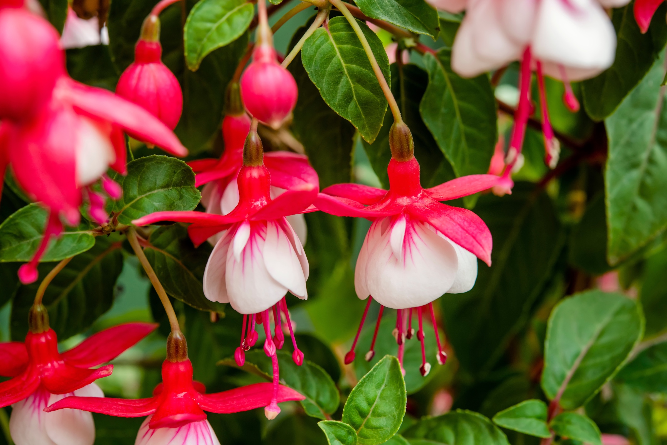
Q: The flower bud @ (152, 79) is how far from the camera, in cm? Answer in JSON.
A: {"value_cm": 17.0}
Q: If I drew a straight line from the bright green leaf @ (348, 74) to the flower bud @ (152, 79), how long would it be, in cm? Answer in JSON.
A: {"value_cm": 4.8}
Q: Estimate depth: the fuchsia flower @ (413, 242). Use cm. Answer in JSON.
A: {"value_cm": 18.4}
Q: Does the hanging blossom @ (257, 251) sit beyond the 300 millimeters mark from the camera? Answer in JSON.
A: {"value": false}
